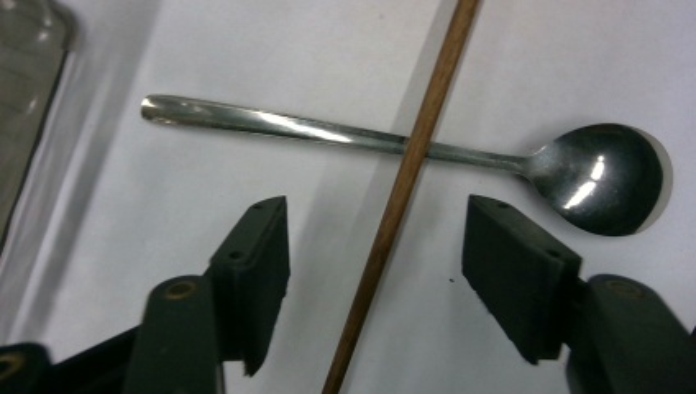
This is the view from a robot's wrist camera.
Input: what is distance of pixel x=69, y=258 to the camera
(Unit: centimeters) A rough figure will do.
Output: 13 cm
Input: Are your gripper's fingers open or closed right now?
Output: They are open, with a wide gap between them.
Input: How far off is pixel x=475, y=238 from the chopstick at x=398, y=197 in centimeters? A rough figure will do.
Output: 3 cm
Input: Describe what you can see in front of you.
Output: A thin brown wooden stick lies across the handle of a shiny metal spoon on a white surface. Two dark gripper fingers reach in from the bottom, and part of a greyish, see-through-looking object shows at the left edge.
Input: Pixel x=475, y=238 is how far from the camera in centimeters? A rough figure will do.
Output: 9 cm
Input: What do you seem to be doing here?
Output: Probably getting ready to pick up the wooden stick.
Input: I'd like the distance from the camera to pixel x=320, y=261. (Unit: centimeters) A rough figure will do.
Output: 13 cm
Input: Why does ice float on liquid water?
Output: Ice floats because it is less dense than liquid water.
